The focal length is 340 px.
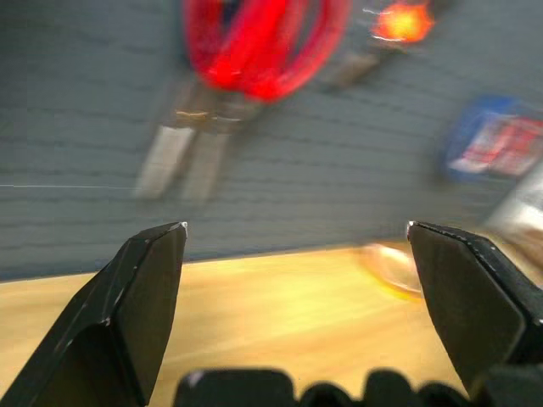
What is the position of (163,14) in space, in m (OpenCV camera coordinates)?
(-0.068, -0.123, 0.211)

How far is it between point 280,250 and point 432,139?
0.232 meters

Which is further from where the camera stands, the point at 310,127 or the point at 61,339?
the point at 310,127

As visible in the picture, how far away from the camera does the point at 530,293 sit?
0.208ft

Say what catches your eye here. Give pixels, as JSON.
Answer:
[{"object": "blurred scissors", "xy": [254, 42]}]

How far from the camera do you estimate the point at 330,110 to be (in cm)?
31.5

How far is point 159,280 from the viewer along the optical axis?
80 mm

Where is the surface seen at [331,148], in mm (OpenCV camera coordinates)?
(63, -61, 350)

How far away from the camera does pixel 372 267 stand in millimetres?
460

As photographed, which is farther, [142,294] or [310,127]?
[310,127]

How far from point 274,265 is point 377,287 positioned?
0.141 m

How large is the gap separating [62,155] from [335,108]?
235mm

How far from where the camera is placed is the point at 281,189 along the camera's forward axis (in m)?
0.360

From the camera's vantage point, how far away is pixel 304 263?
0.422 meters

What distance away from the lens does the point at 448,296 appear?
0.083 m

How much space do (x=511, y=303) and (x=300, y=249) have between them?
381 millimetres

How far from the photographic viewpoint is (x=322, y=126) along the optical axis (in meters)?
0.325

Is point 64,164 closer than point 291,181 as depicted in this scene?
Yes
